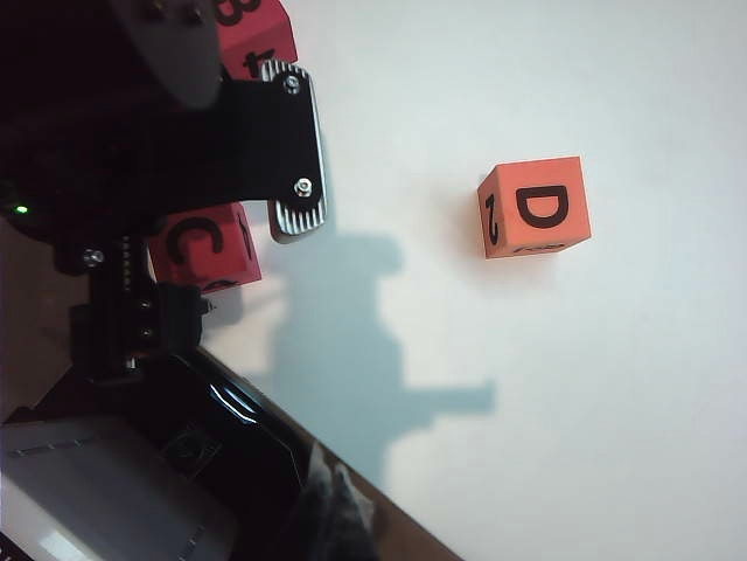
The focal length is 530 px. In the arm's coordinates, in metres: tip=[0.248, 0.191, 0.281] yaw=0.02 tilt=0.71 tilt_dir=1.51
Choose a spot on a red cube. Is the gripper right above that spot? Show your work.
Red cube: pixel (200, 247)
Where the gripper would land: (344, 396)
Error right in the picture ≈ -0.085 m
Error up in the picture ≈ 0.085 m
Picture right, in the arm's axes = (cos(yaw), sin(yaw)) = (cos(0.02), sin(0.02)) = (1.000, 0.020)
Picture up, in the arm's axes = (-sin(yaw), cos(yaw)) = (-0.020, 1.000)
Move = error right × picture right + error up × picture up = -0.085 × (1.000, 0.020) + 0.085 × (-0.020, 1.000) = (-0.087, 0.083) m
New position = tip + move = (0.248, 0.191) + (-0.087, 0.083) = (0.161, 0.274) m
Length of the move = √((-0.087)² + 0.083²) = 0.120 m
Lined up (within 0.02 m)? 0.120 ≥ 0.02, so no
